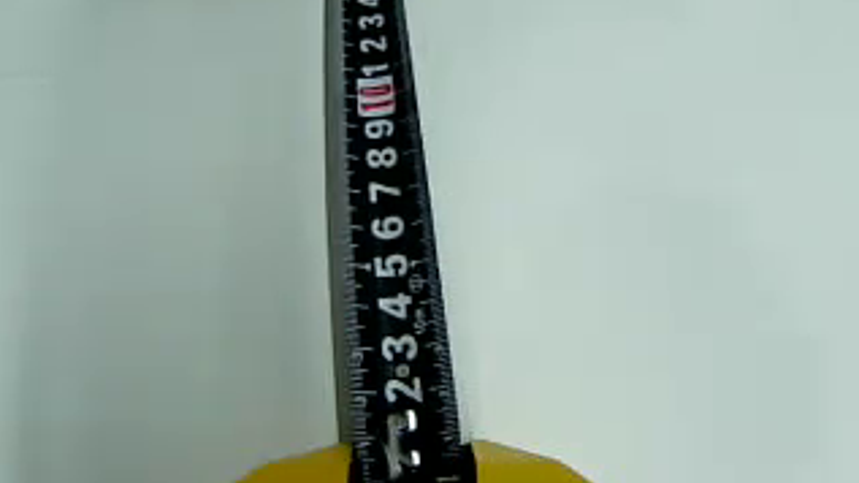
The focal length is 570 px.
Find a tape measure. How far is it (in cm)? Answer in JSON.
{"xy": [405, 438], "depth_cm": 11.7}
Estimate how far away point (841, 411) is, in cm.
13.5
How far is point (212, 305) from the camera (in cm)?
14.4
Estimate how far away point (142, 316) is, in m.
0.141
